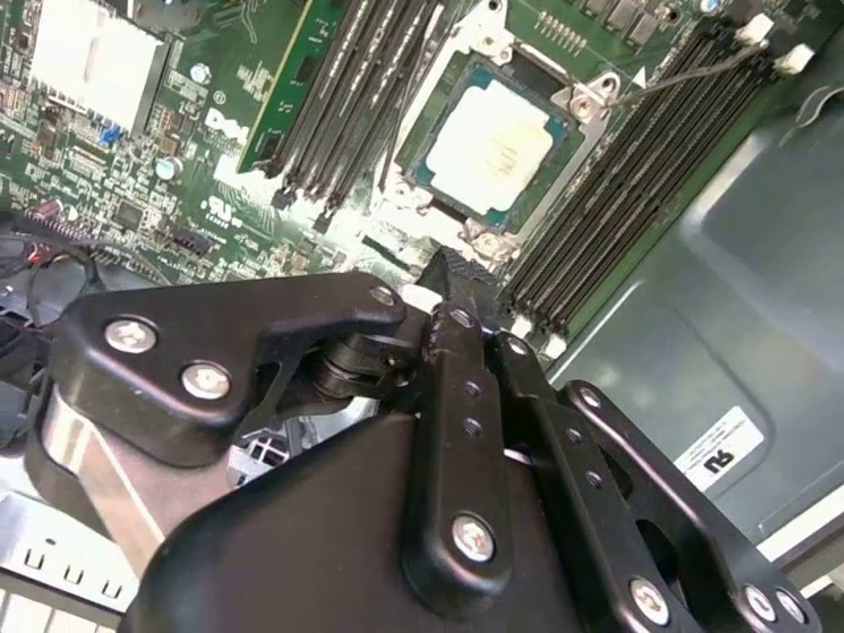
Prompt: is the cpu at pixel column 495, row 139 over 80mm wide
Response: Nope.

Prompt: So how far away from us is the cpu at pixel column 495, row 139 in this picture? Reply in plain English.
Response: The distance from the camera to the cpu at pixel column 495, row 139 is 8.6in.

